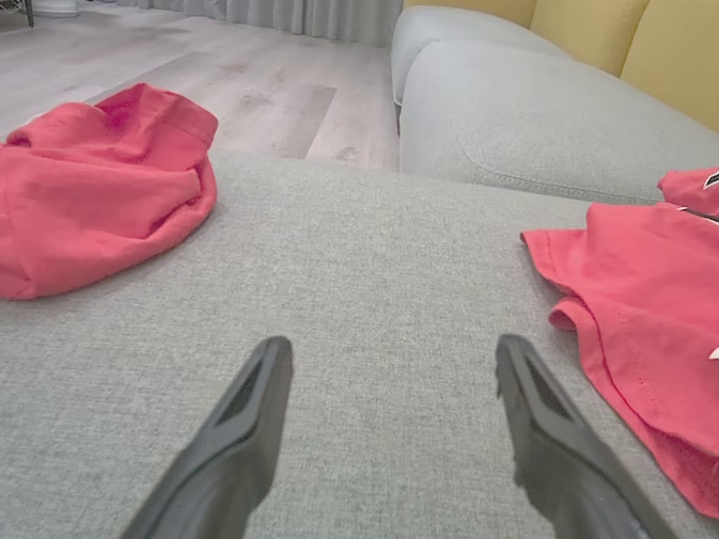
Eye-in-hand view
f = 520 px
Seen from the camera, pixel x=587, y=341 lies at a depth of 9 inches.
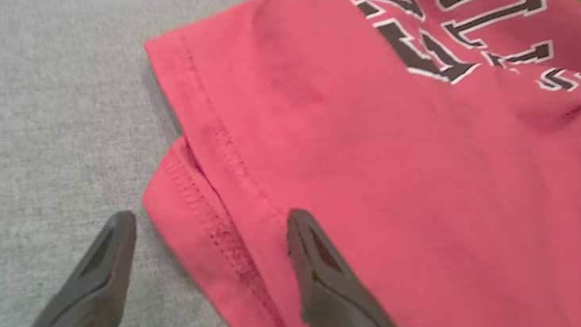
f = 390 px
Seen from the camera, pixel x=96, y=79 lies at a depth of 6 inches.
